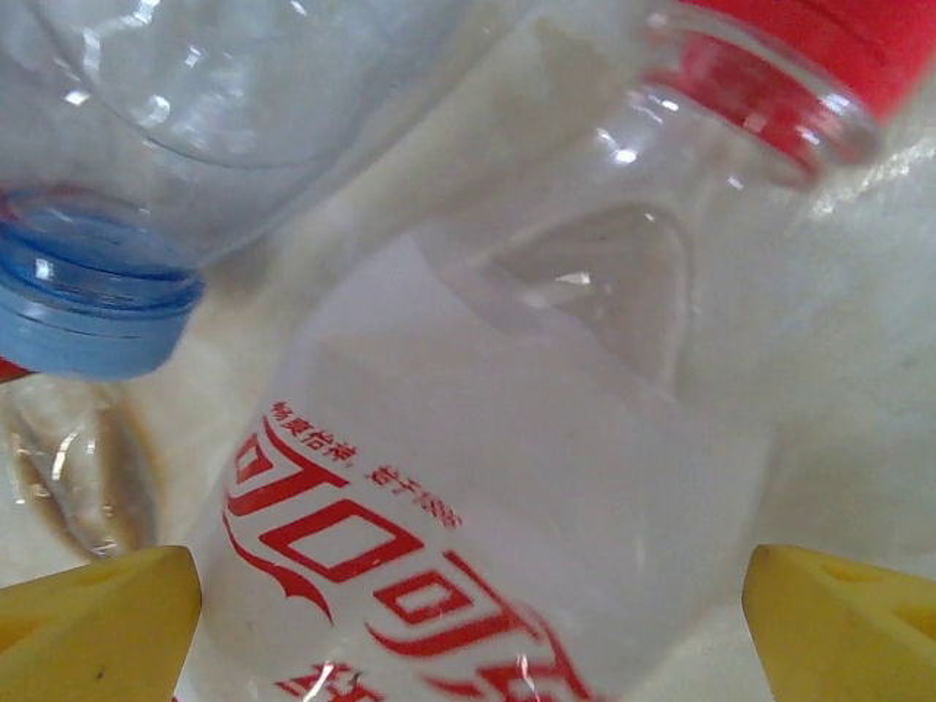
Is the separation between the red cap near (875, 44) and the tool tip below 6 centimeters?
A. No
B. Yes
A
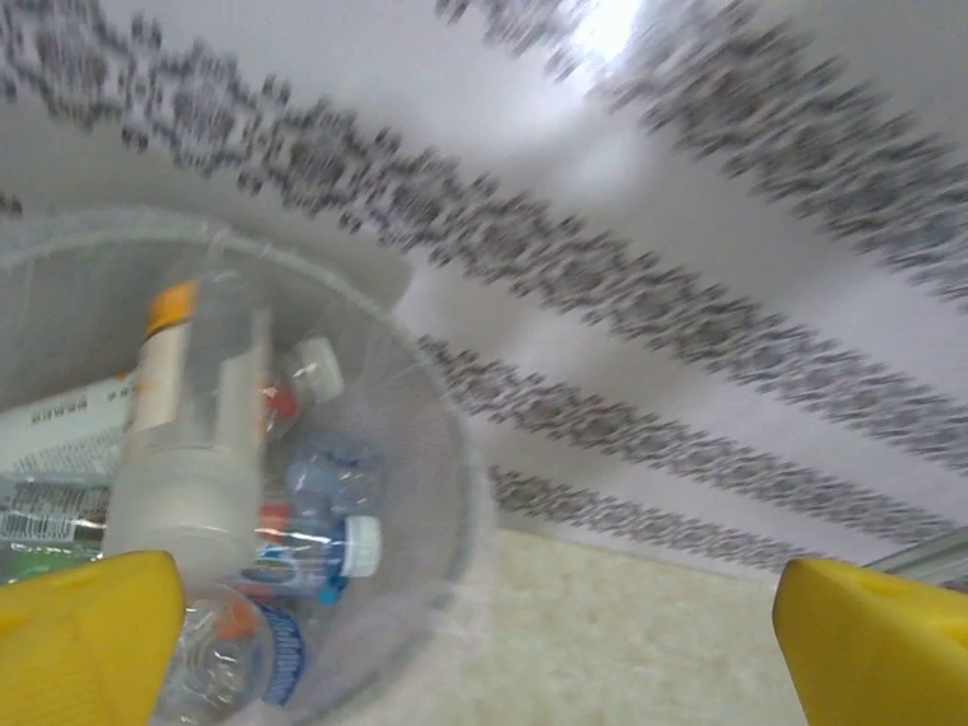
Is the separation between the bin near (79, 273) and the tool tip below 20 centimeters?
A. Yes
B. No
B
